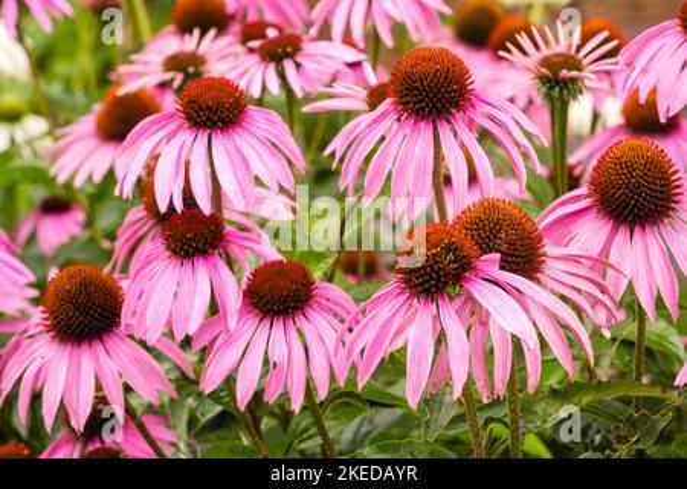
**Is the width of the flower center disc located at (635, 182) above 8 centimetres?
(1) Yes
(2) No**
(2) No

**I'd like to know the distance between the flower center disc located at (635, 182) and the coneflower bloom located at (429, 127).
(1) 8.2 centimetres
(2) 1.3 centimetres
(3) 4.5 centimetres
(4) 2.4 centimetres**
(1) 8.2 centimetres

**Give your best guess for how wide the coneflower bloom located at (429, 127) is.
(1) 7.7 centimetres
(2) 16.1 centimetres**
(1) 7.7 centimetres

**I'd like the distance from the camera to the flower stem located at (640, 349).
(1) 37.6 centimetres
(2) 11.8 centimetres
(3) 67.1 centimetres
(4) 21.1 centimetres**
(3) 67.1 centimetres

